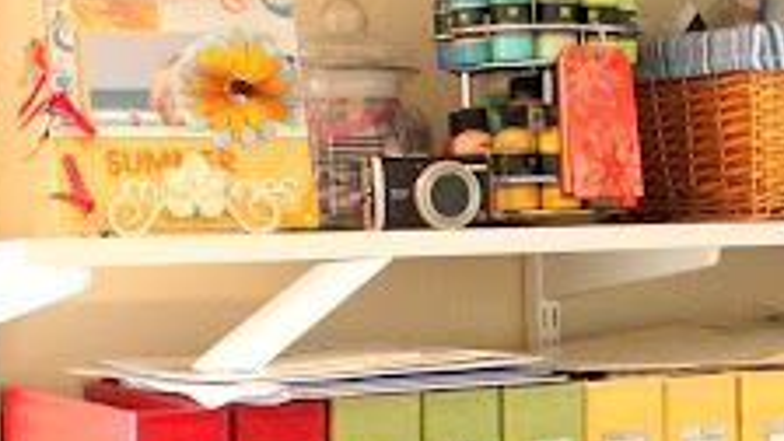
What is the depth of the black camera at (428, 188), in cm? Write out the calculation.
Opposite edges: (369, 192), (488, 192)
Physical size ≈ 9.7 cm
Size in pixels = 488 − 369 = 119 px
Focal length ≈ 1980 px
Distance = focal length × physical size / size in pixels = 1980 × 9.7 / 119 = 161.4 cm
